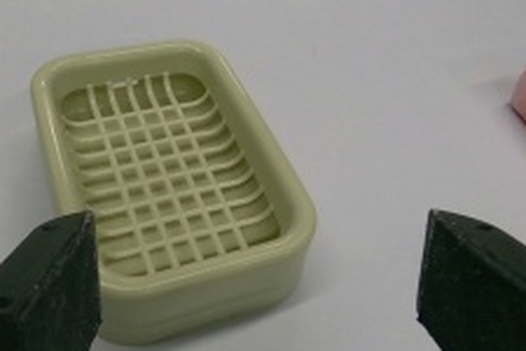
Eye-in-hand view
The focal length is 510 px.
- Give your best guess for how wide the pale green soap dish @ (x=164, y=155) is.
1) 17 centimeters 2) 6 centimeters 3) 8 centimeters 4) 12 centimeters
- 3) 8 centimeters
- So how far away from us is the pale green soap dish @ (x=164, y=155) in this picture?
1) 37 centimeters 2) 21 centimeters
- 2) 21 centimeters
